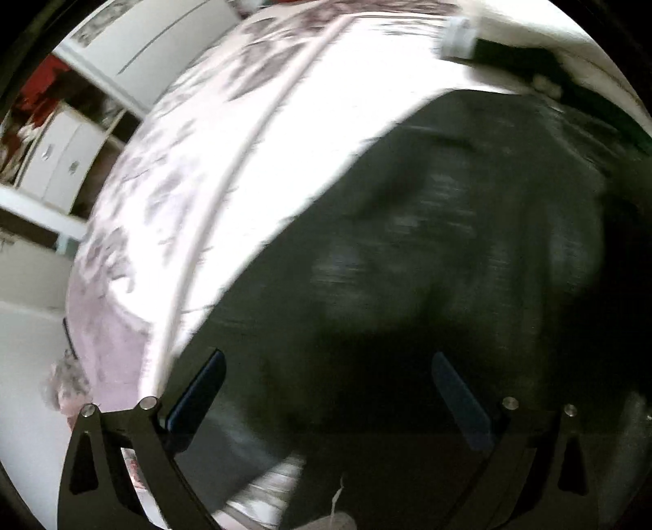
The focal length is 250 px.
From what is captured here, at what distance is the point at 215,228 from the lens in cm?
25.4

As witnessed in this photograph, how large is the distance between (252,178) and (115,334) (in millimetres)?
324

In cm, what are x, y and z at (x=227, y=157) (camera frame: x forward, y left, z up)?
(28.2, 13.0, 15.4)

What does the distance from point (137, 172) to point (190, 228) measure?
1.048ft

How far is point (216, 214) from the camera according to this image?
0.26m

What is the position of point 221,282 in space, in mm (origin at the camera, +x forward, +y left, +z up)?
(232, 105, -7)

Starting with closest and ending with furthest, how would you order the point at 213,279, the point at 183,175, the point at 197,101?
the point at 213,279, the point at 183,175, the point at 197,101

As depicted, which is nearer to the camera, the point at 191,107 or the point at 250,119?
the point at 250,119

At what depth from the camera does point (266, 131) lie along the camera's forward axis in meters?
0.27

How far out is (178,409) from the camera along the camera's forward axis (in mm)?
67

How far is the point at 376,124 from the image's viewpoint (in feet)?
0.74

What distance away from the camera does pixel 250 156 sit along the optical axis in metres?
0.27

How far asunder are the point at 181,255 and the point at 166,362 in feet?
0.42

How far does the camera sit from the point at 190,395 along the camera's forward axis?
7.8 centimetres

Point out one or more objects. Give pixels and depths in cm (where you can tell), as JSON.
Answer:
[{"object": "large dark garment", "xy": [428, 253]}, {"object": "pale floral sheet", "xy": [212, 155], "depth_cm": 29.7}]

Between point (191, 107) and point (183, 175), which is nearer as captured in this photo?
point (183, 175)

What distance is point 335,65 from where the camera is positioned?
0.919 ft

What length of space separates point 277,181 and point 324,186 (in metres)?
0.06
